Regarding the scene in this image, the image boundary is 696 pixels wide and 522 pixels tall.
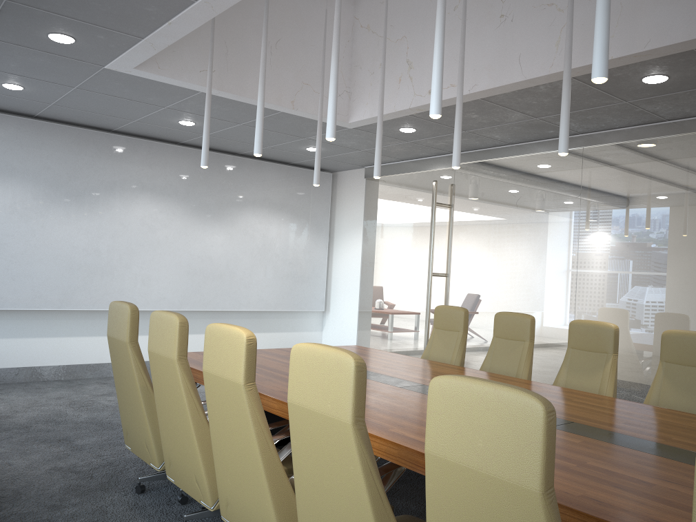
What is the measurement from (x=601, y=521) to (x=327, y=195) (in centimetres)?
911

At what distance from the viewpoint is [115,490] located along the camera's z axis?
4.49m

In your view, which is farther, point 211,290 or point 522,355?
point 211,290

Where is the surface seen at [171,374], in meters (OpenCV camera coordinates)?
(-1.04, 0.67, 3.59)

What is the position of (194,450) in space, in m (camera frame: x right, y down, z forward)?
(-0.89, 1.10, 3.55)

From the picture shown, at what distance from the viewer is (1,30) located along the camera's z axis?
496cm

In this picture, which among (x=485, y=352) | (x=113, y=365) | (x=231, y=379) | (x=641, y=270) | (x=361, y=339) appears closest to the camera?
(x=231, y=379)

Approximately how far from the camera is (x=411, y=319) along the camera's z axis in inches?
370

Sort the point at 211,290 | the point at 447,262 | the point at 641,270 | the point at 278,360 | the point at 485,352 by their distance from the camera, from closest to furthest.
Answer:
the point at 278,360 → the point at 641,270 → the point at 485,352 → the point at 447,262 → the point at 211,290

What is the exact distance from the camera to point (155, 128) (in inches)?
327

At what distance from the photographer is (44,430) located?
5912 mm

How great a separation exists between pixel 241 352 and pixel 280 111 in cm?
466

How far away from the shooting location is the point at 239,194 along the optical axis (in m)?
9.81

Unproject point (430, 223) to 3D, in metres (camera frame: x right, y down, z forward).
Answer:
(1.24, -0.56, 9.18)

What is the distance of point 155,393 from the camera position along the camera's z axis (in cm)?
387

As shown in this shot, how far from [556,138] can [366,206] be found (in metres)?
3.63

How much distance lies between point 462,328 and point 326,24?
11.9ft

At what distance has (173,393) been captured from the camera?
11.9 ft

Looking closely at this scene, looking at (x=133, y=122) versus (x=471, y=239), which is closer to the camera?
(x=133, y=122)

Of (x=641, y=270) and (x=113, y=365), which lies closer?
(x=113, y=365)

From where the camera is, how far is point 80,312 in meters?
8.51

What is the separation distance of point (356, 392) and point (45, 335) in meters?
7.27

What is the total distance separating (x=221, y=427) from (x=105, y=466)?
7.88ft
